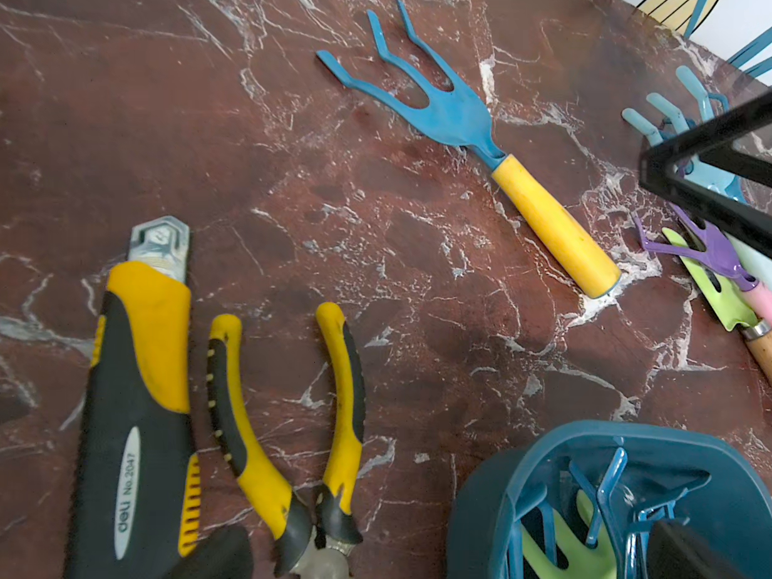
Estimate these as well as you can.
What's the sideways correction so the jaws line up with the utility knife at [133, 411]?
11.0 centimeters left
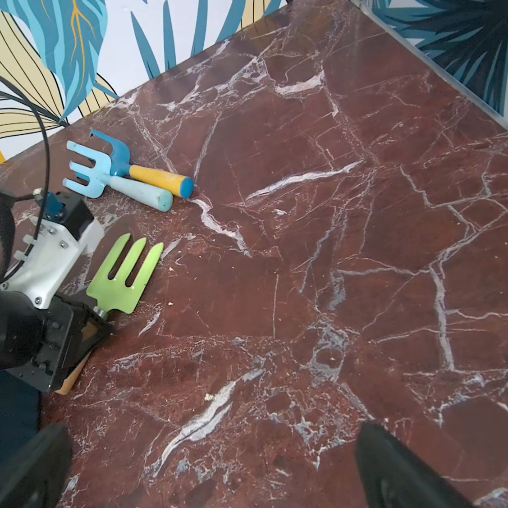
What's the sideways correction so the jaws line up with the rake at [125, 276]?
10.5 centimeters left
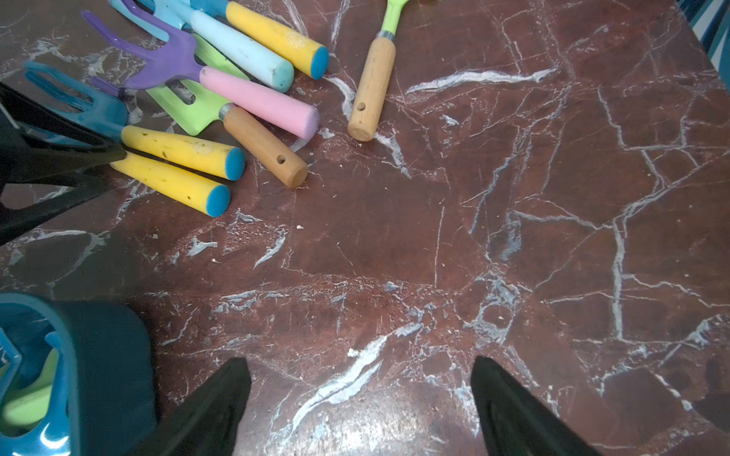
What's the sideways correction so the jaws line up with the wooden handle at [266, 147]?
7.4 centimeters left
